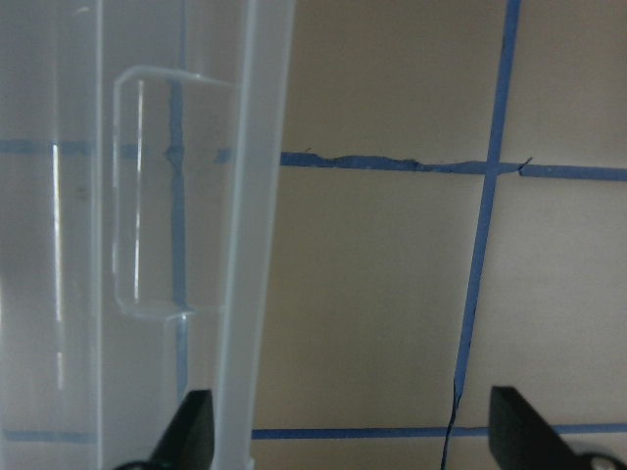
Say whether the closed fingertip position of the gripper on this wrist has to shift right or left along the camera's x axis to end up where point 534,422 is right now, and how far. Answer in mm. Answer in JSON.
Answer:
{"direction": "right", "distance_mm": 46}

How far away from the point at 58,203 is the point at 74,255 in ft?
0.133

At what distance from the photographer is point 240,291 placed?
1.180 feet

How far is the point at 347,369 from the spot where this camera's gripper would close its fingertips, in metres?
0.234

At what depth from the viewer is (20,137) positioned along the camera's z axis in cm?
31.7

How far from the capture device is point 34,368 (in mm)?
361

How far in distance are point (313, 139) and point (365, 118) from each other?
41mm

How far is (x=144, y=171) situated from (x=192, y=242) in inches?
2.45

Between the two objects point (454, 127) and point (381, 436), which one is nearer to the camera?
point (454, 127)

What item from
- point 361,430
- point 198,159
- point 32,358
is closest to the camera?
point 198,159

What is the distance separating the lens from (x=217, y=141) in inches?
12.95

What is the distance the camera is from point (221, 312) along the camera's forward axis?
363mm

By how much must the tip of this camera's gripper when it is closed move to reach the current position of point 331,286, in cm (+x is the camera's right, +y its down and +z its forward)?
(-0.1, -1.6, 20.6)

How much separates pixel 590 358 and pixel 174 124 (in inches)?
15.87

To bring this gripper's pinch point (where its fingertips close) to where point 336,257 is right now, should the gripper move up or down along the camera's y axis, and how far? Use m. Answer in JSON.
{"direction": "up", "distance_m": 0.040}

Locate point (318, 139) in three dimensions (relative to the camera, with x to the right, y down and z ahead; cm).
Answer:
(0.0, -6.9, 33.5)

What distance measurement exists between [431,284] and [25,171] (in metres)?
0.318

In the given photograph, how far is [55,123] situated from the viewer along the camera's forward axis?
1.039ft

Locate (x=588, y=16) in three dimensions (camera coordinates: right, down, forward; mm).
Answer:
(197, -158, 329)

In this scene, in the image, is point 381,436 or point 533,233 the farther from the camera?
point 381,436

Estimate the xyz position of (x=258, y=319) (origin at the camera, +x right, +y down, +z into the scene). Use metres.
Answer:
(-0.050, 0.071, 0.367)

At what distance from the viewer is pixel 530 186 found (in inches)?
14.11

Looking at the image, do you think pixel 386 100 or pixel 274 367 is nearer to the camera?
pixel 386 100

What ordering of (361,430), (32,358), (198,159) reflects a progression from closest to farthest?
(198,159) → (32,358) → (361,430)

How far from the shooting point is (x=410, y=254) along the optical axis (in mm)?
364

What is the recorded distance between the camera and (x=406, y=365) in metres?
0.389

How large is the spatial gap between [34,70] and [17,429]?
288 millimetres
